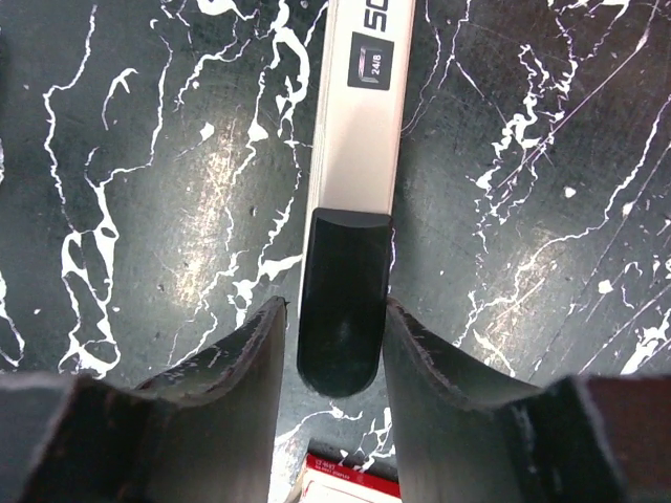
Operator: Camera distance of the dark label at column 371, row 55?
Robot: About 0.133 m.
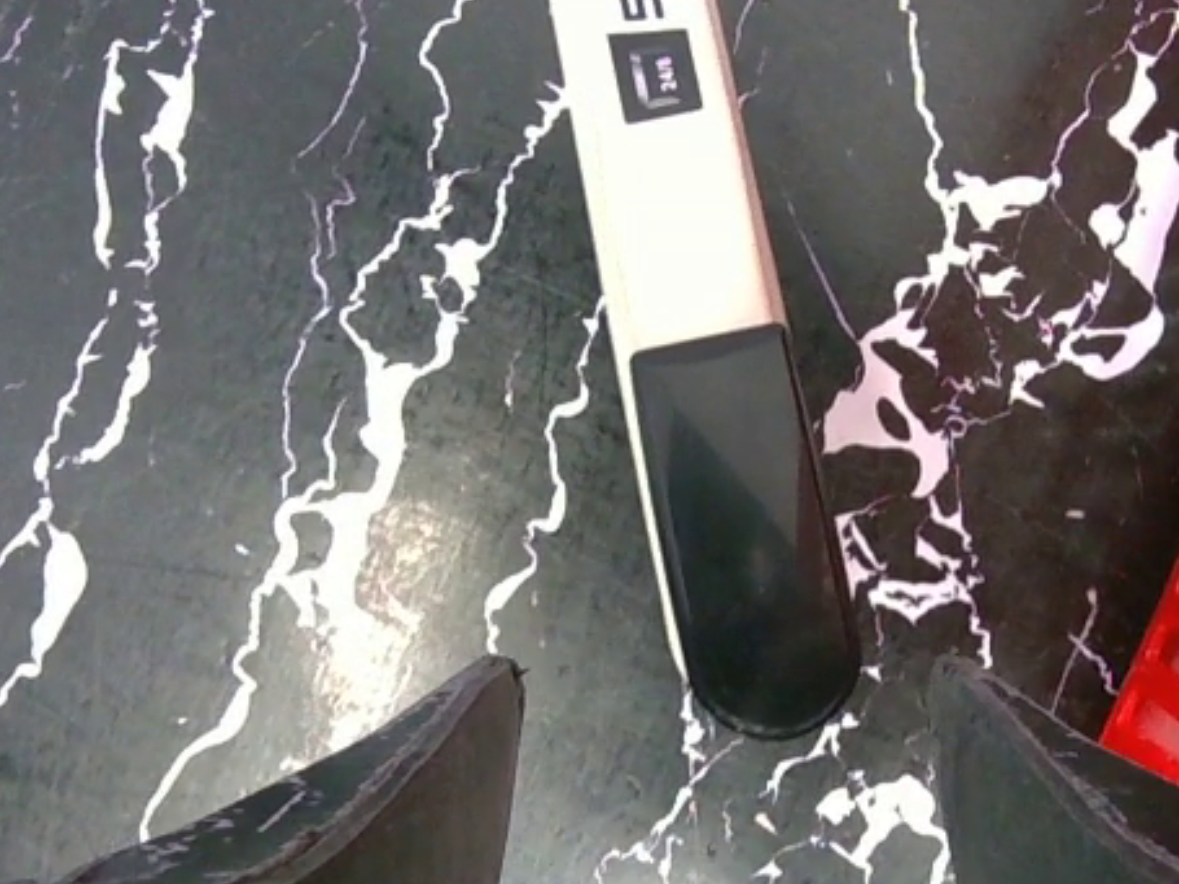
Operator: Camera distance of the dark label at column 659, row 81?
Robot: About 0.165 m.
